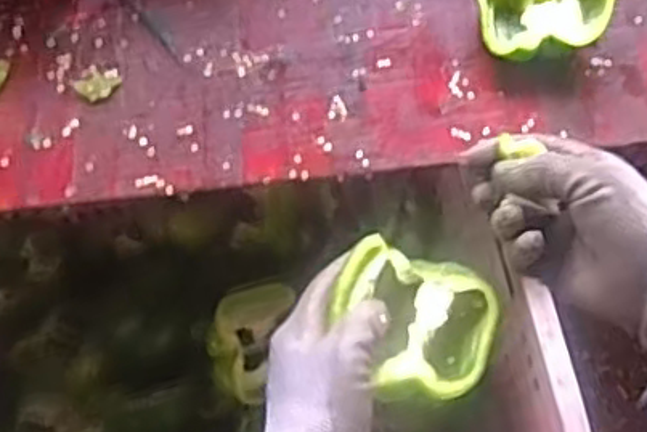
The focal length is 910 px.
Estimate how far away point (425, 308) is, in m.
0.47
